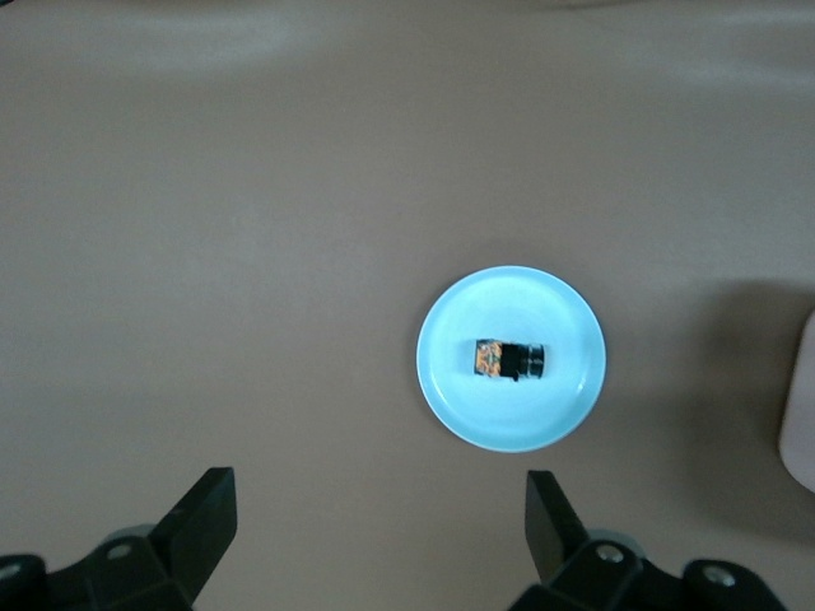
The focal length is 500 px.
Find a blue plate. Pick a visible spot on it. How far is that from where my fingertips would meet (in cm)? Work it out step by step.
Where the fingertips would meet: pixel (380, 497), depth ≈ 16.4 cm
Blue plate: pixel (507, 304), depth ≈ 50.3 cm
Forward = object depth - fingertip depth = 50.3 - 16.4 = 33.9 cm
Right of the fingertips ≈ 10.8 cm
Down from the fingertips ≈ -6.8 cm
Straight-line distance = sqrt(forward^2 + right^2 + down^2) = sqrt(33.9^2 + 10.8^2 + (-6.8)^2) = 36.2 cm
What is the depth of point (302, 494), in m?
0.53
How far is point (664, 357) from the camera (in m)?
0.50
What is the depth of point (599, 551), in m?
0.10
